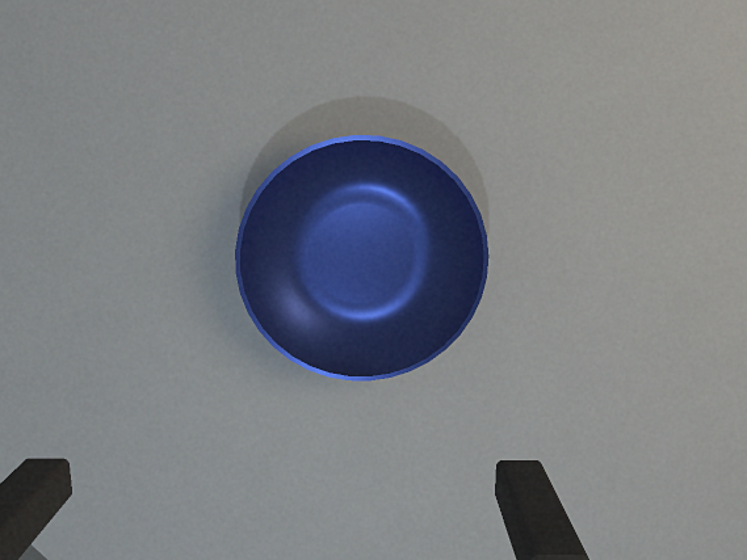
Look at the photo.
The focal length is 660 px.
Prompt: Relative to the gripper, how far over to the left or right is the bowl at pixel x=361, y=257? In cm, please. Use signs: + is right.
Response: +0.9

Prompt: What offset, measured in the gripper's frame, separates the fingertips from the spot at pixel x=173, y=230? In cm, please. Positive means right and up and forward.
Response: -11.0, +0.1, +30.2

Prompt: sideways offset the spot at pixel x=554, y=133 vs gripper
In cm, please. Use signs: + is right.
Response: +13.1

